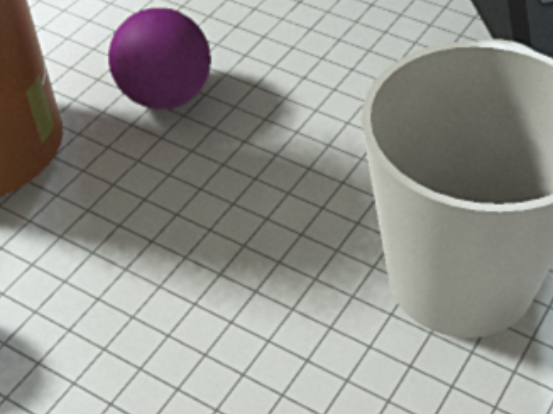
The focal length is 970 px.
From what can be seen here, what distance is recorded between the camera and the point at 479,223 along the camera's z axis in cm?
29.7

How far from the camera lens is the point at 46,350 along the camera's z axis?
1.206 feet

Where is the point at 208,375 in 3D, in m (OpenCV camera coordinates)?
(-0.024, 0.061, 0.356)

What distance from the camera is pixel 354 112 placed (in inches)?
17.64

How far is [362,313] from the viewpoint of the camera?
37.2cm

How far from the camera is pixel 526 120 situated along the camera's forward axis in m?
0.354

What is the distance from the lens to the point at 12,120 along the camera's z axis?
394 millimetres

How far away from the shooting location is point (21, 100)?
393mm

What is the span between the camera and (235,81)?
18.34 inches

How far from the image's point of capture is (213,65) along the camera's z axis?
475 millimetres
